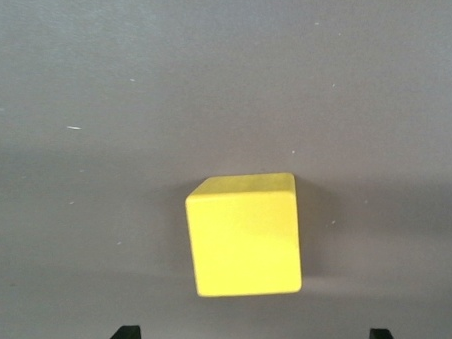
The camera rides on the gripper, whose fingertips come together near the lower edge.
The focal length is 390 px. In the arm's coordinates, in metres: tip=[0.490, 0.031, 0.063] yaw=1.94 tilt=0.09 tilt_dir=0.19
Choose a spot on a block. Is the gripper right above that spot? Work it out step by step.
Block: pixel (245, 234)
Going straight down, the gripper lands at: (266, 274)
Offset right in the picture ≈ -0.006 m
Offset up in the picture ≈ 0.041 m
Picture right, in the arm's axes = (cos(yaw), sin(yaw)) = (cos(1.94), sin(1.94)) = (-0.361, 0.933)
Picture up, in the arm's axes = (-sin(yaw), cos(yaw)) = (-0.933, -0.361)
Move = offset right · picture right + offset up · picture up = -0.006 · (-0.361, 0.933) + 0.041 · (-0.933, -0.361) = (-0.036, -0.020) m
Goal = tip + move = (0.490, 0.031) + (-0.036, -0.020) = (0.454, 0.011) m
Distance to move = √((-0.036)² + (-0.020)²) = 0.041 m
Lined up (within 0.02 m)? 0.041 ≥ 0.02, so no
